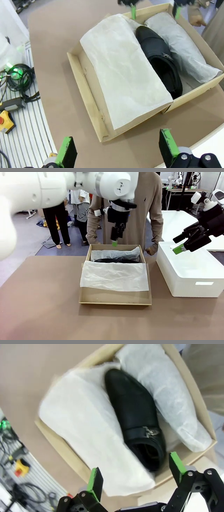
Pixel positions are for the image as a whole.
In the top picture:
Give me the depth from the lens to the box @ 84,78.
536 millimeters
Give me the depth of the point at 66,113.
497 millimeters
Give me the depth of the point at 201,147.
288 millimeters
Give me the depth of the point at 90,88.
526 millimeters
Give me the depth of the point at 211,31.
582 millimeters
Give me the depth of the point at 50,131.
475 millimeters
